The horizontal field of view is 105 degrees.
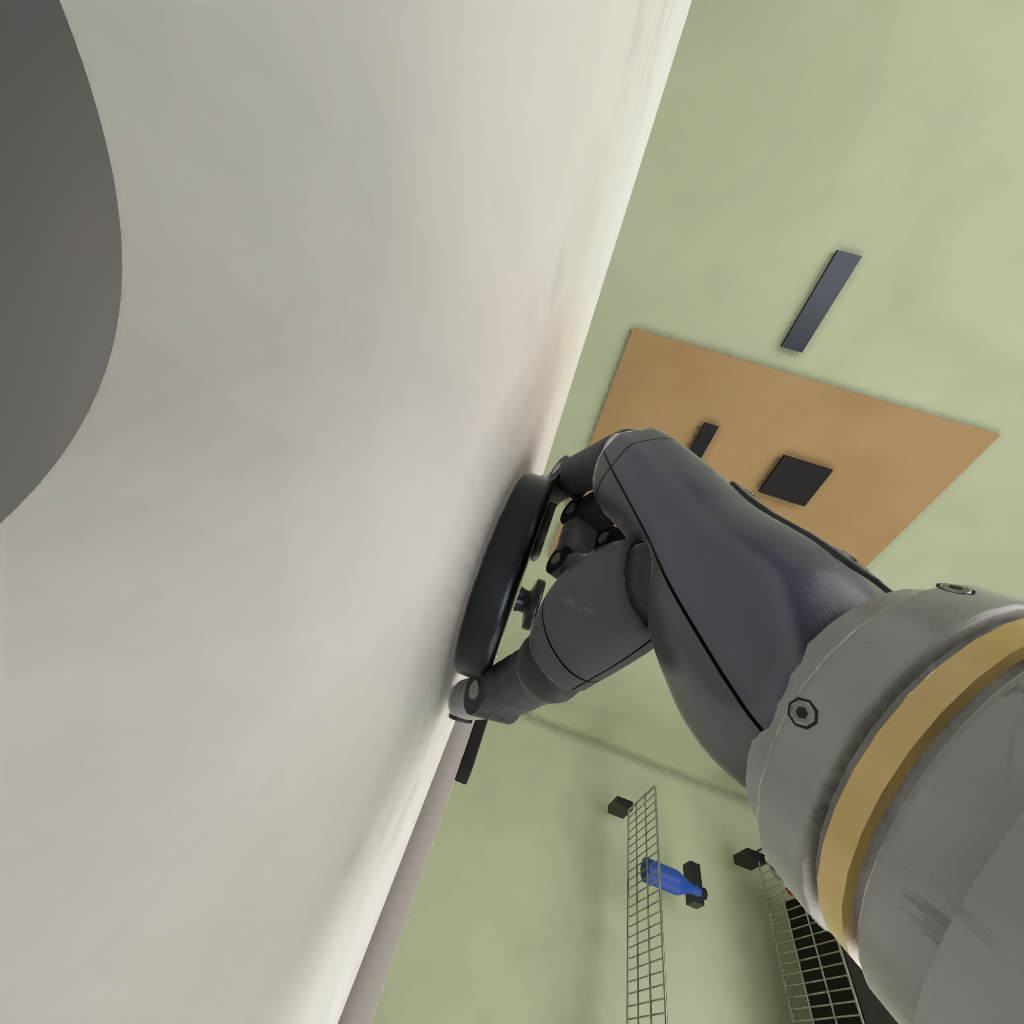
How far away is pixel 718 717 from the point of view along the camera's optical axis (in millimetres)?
69

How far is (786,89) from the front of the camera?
74.7 cm

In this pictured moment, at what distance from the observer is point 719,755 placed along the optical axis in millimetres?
72

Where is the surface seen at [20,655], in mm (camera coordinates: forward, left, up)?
(14, 17, -5)

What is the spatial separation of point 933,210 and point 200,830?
1.302 meters

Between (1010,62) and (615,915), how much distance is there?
2.486m

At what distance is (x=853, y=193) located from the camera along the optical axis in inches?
31.30

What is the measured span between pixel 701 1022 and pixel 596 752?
0.851 metres

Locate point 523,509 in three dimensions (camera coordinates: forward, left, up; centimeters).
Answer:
(13.8, -0.4, 0.1)

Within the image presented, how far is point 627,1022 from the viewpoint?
3.837 ft

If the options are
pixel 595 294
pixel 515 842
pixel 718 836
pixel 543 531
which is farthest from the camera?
pixel 718 836

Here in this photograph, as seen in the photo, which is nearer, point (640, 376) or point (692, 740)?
point (640, 376)

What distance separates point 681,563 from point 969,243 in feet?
4.143

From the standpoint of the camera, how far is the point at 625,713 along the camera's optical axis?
6.003ft

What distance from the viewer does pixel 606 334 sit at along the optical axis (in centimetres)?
103.9

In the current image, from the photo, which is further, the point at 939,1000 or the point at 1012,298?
the point at 1012,298

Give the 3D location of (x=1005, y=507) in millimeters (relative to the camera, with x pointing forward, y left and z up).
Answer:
(1012, -1276, 12)

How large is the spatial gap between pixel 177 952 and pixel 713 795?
2541 mm

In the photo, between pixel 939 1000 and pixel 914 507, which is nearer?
pixel 939 1000

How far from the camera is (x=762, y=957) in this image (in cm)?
148.5

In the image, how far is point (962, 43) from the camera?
26.48 inches

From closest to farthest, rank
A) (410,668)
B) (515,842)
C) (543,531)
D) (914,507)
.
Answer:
(410,668) → (543,531) → (914,507) → (515,842)

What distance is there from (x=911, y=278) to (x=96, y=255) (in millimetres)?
1292
